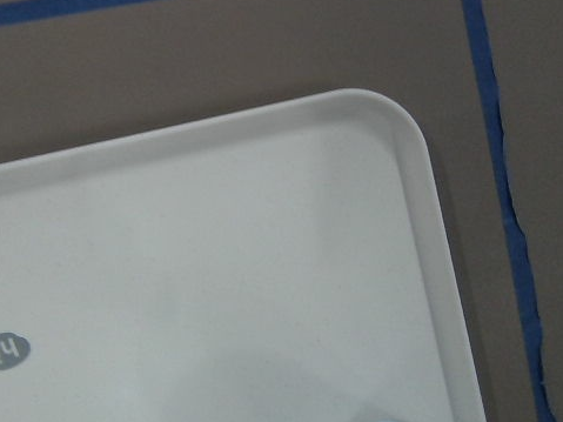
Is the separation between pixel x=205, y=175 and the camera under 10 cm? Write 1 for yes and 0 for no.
0

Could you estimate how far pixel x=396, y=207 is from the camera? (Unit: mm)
257 mm.

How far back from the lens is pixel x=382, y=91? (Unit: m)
0.255 m.

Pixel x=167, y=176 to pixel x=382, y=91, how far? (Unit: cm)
10.7 cm.

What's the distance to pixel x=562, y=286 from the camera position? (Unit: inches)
10.6 in.

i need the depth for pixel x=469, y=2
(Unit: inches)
10.2 in.

